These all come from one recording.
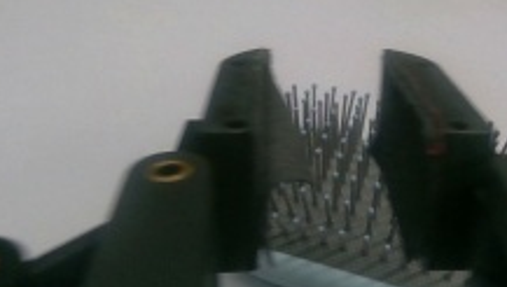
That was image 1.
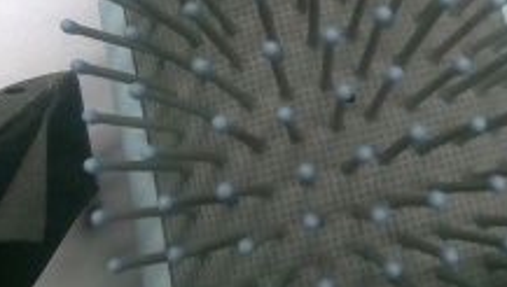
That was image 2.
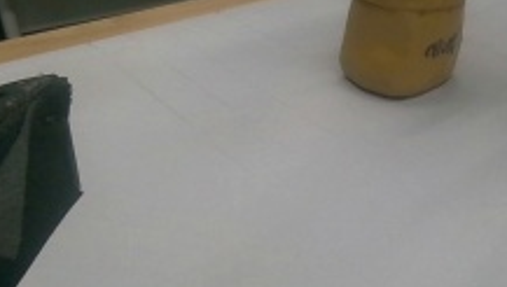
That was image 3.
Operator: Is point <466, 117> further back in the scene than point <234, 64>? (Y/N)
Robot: N
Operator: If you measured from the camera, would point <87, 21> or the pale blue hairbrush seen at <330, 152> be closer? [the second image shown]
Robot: The pale blue hairbrush seen at <330, 152>
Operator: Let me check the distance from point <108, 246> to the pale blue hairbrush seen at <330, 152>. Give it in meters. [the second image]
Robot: 0.048 m
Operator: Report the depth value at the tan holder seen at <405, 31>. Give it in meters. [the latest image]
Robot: 0.300 m
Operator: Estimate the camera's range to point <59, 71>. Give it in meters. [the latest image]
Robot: 0.374 m
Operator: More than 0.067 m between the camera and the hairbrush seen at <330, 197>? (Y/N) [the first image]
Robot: Y
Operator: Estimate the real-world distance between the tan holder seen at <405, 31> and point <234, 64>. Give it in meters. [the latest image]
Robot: 0.133 m
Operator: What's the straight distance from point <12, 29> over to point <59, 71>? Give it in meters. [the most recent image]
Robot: 1.337 m
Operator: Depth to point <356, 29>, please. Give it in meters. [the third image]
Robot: 0.320 m
